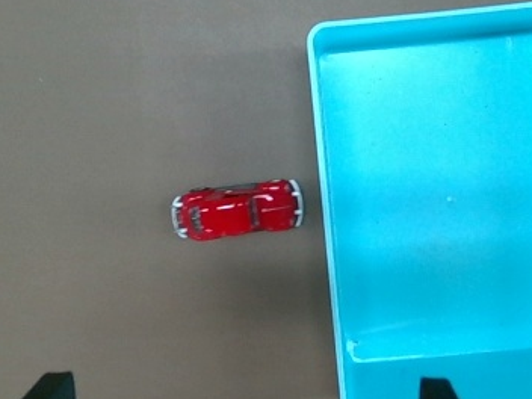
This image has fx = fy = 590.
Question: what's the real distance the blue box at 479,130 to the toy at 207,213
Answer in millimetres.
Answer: about 253 millimetres

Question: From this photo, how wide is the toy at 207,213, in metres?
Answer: about 0.041 metres

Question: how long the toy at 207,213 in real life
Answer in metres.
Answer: about 0.116 metres

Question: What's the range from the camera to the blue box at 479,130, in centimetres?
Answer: about 52.6 centimetres

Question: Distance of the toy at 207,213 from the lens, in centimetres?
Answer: about 50.1 centimetres

